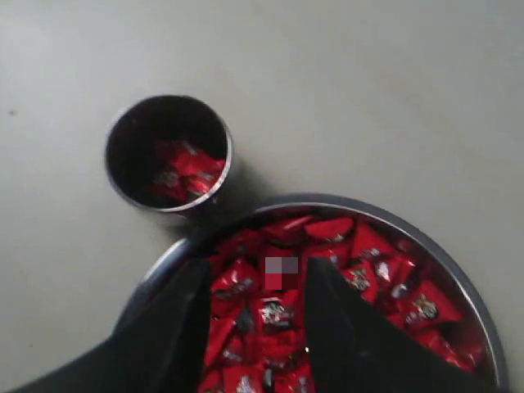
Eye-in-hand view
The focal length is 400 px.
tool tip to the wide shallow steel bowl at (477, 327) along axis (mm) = 93
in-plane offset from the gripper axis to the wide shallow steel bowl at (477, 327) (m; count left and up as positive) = (-0.130, -0.095)
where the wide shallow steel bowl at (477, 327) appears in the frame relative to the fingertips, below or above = below
